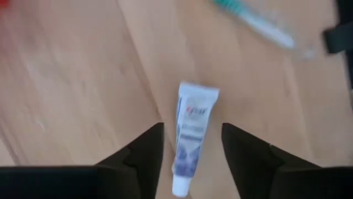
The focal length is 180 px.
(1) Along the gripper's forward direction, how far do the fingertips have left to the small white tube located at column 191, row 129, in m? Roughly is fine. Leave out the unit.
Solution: 0.04
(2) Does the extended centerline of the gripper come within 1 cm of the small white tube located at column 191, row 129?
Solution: no
